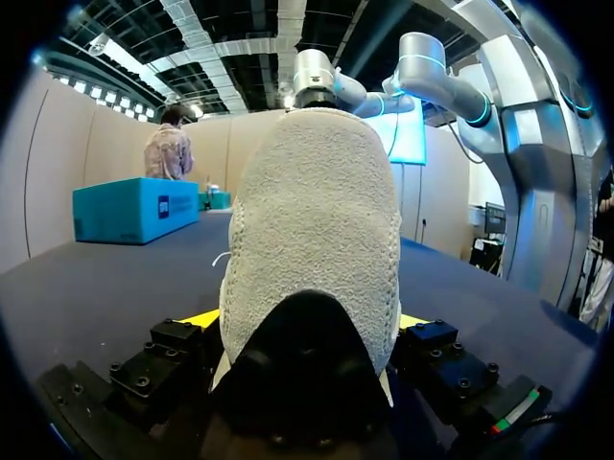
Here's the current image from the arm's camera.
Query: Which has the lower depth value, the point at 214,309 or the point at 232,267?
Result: point at 232,267
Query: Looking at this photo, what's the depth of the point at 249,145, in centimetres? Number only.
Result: 216.0
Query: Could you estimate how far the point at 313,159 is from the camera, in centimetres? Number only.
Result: 6.3
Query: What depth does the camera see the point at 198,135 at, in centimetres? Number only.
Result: 214.8
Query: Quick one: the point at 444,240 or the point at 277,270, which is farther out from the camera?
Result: point at 444,240
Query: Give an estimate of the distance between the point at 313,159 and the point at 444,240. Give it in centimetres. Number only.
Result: 284.7
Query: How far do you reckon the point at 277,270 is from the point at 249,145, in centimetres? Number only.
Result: 244.0
